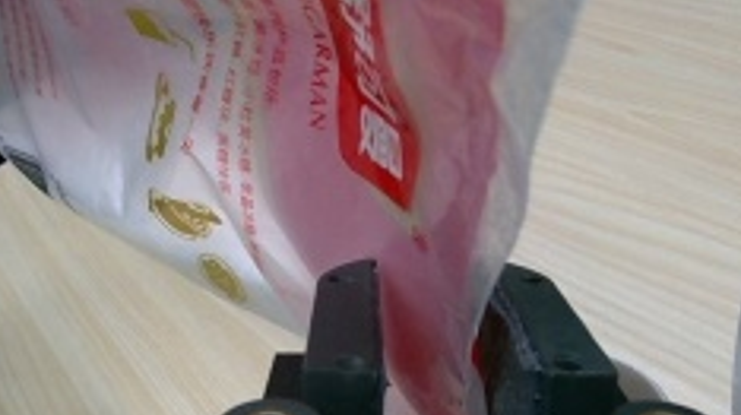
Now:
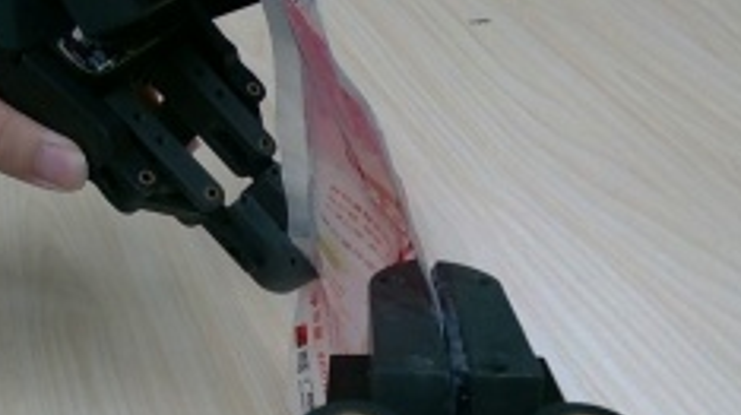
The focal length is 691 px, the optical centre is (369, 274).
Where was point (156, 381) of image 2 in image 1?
[50, 382]
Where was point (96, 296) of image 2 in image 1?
out of view
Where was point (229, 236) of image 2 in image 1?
moved
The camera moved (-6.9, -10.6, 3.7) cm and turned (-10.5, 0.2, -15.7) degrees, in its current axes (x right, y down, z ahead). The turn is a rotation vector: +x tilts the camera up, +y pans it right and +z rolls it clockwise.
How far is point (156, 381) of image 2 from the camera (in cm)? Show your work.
Same point in image 1: (50, 382)
Lens distortion: small
Without the rotation = (50, 382) rotated by (10.5, -0.2, 15.7) degrees = (47, 166)
Parallax in y = 166 - 381 = -215 px
Pixels from centre = 166 - 274 = -108 px
Depth = (focal length * move down - pixels from centre * move ahead) / parallax = (691 * (-10.6) - (-108) * 3.7) / (-215) = (-7324.6 - (-399.6)) / (-215) = -6925 / (-215) = 32.2 cm
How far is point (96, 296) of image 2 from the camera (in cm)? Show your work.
Same point in image 1: out of view, so can't triangulate
Depth by eye: about 35.5 cm
